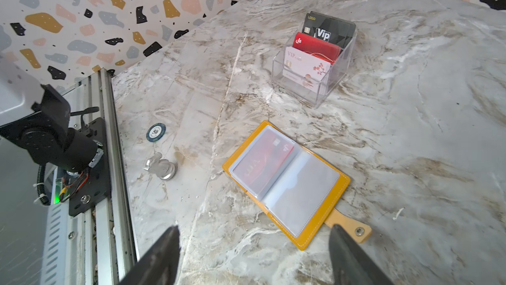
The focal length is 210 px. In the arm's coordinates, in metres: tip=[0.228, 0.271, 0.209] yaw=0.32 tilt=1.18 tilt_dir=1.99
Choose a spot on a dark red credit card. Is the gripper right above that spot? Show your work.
Dark red credit card: at (262, 163)
Going straight down, the gripper lands at: (294, 277)
Offset right in the picture ≈ -0.027 m
Offset up in the picture ≈ 0.128 m
Picture right, in the arm's axes = (cos(yaw), sin(yaw)) = (cos(0.32), sin(0.32)) = (0.949, 0.315)
Picture up, in the arm's axes = (-sin(yaw), cos(yaw)) = (-0.315, 0.949)
Move = offset right * picture right + offset up * picture up = -0.027 * (0.949, 0.315) + 0.128 * (-0.315, 0.949) = (-0.066, 0.113) m
Target = tip + move = (0.228, 0.271) + (-0.066, 0.113) = (0.162, 0.384) m
Distance to move = sqrt((-0.066)^2 + 0.113^2) = 0.131 m
Lined up (within 0.02 m)? 0.131 >= 0.02, so no
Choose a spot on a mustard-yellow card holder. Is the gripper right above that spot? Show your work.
Mustard-yellow card holder: at (284, 180)
Going straight down, the gripper lands at: (294, 277)
Offset right in the picture ≈ 0.001 m
Offset up in the picture ≈ 0.102 m
Picture right, in the arm's axes = (cos(yaw), sin(yaw)) = (cos(0.32), sin(0.32)) = (0.949, 0.315)
Picture up, in the arm's axes = (-sin(yaw), cos(yaw)) = (-0.315, 0.949)
Move = offset right * picture right + offset up * picture up = 0.001 * (0.949, 0.315) + 0.102 * (-0.315, 0.949) = (-0.031, 0.097) m
Target = tip + move = (0.228, 0.271) + (-0.031, 0.097) = (0.197, 0.368) m
Distance to move = sqrt((-0.031)^2 + 0.097^2) = 0.102 m
Lined up (within 0.02 m)? 0.102 >= 0.02, so no
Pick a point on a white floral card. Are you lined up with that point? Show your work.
White floral card: at (306, 67)
Going straight down, the gripper lands at: (294, 277)
Offset right in the picture ≈ 0.062 m
Offset up in the picture ≈ 0.268 m
Picture right, in the arm's axes = (cos(yaw), sin(yaw)) = (cos(0.32), sin(0.32)) = (0.949, 0.315)
Picture up, in the arm's axes = (-sin(yaw), cos(yaw)) = (-0.315, 0.949)
Move = offset right * picture right + offset up * picture up = 0.062 * (0.949, 0.315) + 0.268 * (-0.315, 0.949) = (-0.026, 0.274) m
Target = tip + move = (0.228, 0.271) + (-0.026, 0.274) = (0.202, 0.545) m
Distance to move = sqrt((-0.026)^2 + 0.274^2) = 0.275 m
Lined up (within 0.02 m)? 0.275 >= 0.02, so no
